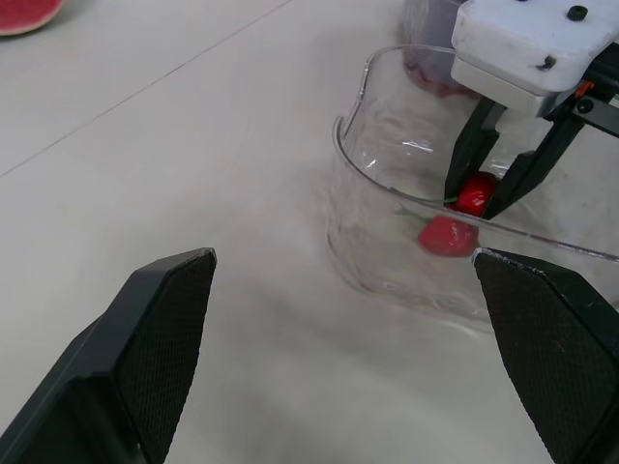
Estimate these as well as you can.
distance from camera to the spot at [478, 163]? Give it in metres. 0.22
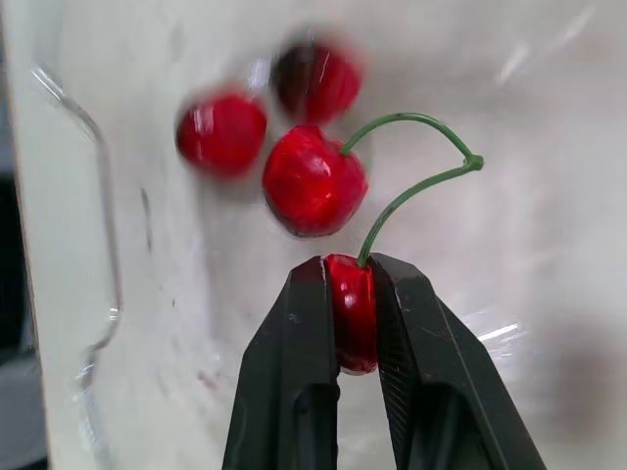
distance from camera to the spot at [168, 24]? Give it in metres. 0.15
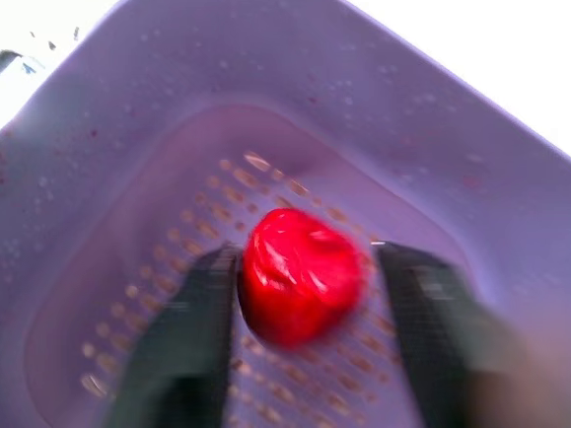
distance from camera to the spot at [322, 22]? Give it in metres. 0.09
